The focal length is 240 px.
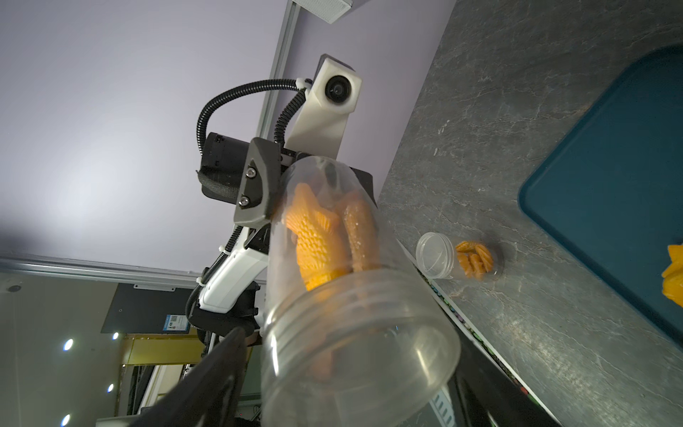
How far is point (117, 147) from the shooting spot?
550 millimetres

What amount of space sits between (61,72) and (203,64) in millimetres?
262

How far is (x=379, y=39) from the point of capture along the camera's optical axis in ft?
2.053

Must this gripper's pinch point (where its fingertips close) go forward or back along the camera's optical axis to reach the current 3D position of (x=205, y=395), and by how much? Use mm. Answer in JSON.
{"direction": "back", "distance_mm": 19}

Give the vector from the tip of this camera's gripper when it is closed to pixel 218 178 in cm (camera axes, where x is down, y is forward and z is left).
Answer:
(-7.8, 14.5, 12.6)

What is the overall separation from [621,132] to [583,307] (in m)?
0.202

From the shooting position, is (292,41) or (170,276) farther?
(170,276)

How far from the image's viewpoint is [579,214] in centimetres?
30.8

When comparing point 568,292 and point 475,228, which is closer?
point 568,292

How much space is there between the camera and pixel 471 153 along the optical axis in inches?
18.94

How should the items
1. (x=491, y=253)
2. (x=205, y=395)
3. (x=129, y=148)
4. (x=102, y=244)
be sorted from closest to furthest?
(x=205, y=395)
(x=491, y=253)
(x=129, y=148)
(x=102, y=244)

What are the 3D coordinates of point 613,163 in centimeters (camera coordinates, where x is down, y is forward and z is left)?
(-4.9, 28.9, -32.7)

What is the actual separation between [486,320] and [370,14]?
681mm

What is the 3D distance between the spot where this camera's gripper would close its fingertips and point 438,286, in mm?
453

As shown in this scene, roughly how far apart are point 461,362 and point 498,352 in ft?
1.253

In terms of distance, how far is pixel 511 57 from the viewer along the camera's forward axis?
17.44 inches

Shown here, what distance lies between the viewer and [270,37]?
0.563 m

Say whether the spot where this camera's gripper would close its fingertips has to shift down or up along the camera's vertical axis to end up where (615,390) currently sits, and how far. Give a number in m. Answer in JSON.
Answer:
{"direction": "down", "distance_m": 0.132}

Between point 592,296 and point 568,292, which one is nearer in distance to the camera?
point 592,296

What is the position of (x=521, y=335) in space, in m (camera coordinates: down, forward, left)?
(0.171, 0.342, -0.254)

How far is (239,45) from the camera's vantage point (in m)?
0.551

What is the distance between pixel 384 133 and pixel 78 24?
2.300 ft

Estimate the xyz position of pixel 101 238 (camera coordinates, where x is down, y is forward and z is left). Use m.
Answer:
(0.072, 0.602, 0.611)

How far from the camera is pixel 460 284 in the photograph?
44.5 cm

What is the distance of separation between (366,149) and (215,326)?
55.3 cm

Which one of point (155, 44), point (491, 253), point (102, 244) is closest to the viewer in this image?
point (491, 253)

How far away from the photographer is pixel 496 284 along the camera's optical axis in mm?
387
